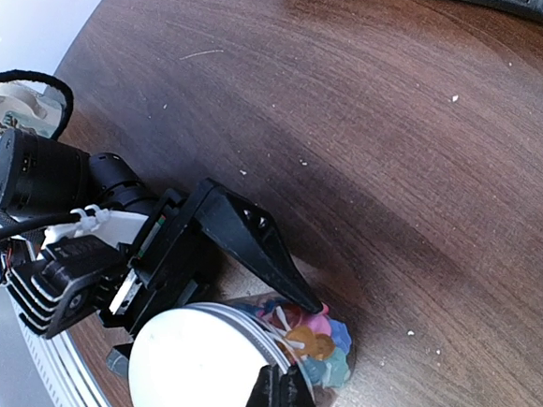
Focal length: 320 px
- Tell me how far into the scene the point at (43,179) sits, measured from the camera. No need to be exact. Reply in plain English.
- The point at (43,179) sits 16 centimeters from the camera.
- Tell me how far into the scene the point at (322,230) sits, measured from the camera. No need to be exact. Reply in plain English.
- Measured from the camera, the point at (322,230) is 20 centimeters away.
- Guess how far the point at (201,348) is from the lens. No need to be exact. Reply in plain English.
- The distance from the camera to the point at (201,348) comes out to 10 centimeters.
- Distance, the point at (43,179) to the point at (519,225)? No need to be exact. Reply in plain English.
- The estimated distance from the point at (519,225) to the point at (43,179) is 29 centimeters.
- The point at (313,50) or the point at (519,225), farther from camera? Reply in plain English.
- From the camera's viewpoint, the farther of the point at (313,50) and the point at (519,225) is the point at (313,50).
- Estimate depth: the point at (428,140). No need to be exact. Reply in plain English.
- From the lens, the point at (428,140) is about 18 centimeters away.
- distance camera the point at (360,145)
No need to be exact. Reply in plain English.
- The point at (360,145) is at a depth of 20 centimeters.
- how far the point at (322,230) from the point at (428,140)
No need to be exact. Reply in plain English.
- Straight-line distance, the point at (322,230) to the point at (428,140): 9 centimeters.
